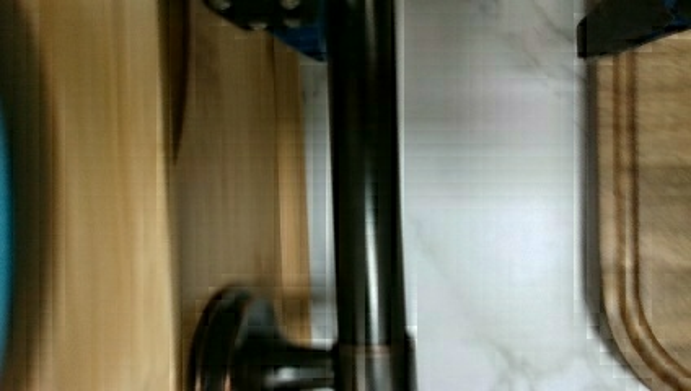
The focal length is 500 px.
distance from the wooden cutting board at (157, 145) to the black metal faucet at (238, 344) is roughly 6 cm
